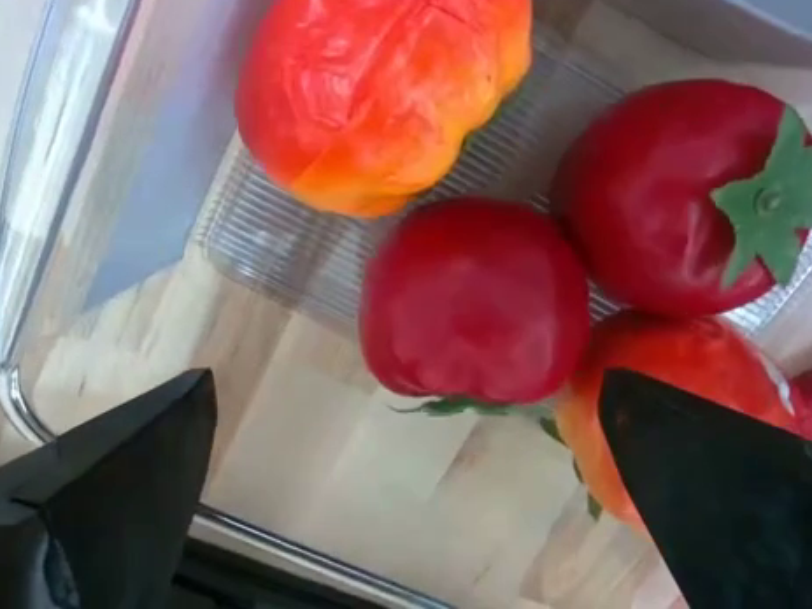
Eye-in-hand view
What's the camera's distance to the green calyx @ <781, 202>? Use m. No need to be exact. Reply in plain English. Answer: Along the camera's viewing axis, the green calyx @ <781, 202> is 0.14 meters out.
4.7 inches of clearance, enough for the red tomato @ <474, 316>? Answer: yes
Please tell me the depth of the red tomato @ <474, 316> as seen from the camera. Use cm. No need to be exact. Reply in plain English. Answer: The camera sees the red tomato @ <474, 316> at a depth of 14 centimeters.
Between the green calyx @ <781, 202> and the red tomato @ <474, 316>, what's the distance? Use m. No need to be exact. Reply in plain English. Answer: The distance separating the green calyx @ <781, 202> and the red tomato @ <474, 316> is roughly 0.08 meters.
